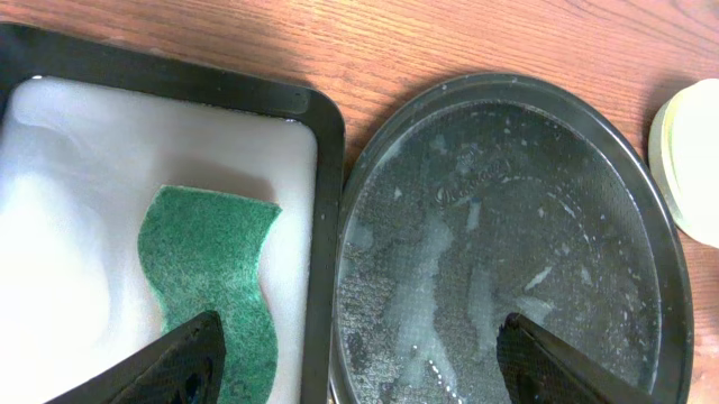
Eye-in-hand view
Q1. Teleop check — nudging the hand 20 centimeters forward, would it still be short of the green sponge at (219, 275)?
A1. Nope

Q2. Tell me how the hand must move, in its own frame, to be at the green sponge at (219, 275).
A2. Left: 73 millimeters; down: 44 millimeters; forward: 81 millimeters

